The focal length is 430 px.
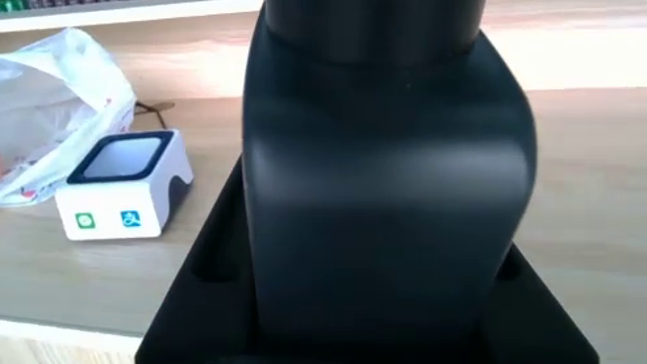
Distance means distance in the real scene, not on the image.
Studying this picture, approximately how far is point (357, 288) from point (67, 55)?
64.5 cm

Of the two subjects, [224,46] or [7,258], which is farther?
[224,46]

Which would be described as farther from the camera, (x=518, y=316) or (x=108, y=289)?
(x=108, y=289)

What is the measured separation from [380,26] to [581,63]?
659 millimetres

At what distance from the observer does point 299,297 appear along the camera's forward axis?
0.217 feet

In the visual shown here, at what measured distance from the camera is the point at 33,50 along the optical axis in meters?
0.571

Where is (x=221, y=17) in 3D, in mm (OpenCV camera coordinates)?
(-161, -259, 668)

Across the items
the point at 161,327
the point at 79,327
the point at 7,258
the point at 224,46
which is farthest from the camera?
the point at 224,46

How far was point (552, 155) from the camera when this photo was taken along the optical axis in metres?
0.476

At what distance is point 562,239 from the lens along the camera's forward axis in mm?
371

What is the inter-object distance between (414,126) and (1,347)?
1.466 feet

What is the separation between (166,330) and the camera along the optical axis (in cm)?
7.1

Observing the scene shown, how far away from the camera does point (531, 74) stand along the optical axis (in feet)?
2.019

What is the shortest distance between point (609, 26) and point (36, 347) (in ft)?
2.379

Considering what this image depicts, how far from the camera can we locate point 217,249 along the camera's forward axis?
0.087 meters

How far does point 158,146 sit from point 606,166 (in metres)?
0.465

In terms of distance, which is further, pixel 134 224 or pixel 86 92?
pixel 86 92

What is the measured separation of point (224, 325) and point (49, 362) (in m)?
0.381

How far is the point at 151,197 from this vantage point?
0.393 meters

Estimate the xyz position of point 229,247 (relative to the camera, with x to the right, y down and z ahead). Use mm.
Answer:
(-19, 13, 87)

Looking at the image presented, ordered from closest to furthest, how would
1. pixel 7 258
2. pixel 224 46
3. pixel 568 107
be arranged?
pixel 7 258 < pixel 568 107 < pixel 224 46

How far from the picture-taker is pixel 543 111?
56.8 cm

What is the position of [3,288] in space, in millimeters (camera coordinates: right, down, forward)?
(-289, 96, 381)
